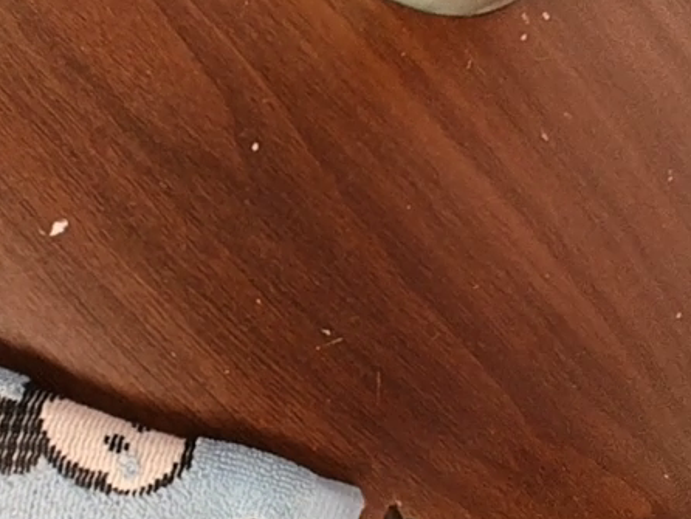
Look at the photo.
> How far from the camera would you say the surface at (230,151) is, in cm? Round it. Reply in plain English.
The surface at (230,151) lies at roughly 13 cm from the camera.
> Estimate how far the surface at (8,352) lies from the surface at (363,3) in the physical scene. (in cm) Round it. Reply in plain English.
The actual distance between the surface at (363,3) and the surface at (8,352) is close to 13 cm.
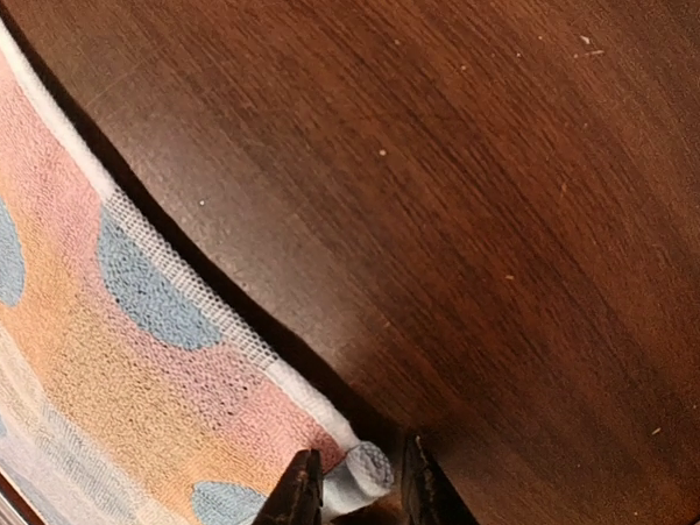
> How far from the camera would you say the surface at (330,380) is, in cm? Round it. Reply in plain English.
The surface at (330,380) lies at roughly 9 cm from the camera.
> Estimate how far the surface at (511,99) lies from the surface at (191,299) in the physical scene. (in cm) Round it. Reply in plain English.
The actual distance between the surface at (191,299) and the surface at (511,99) is close to 9 cm.
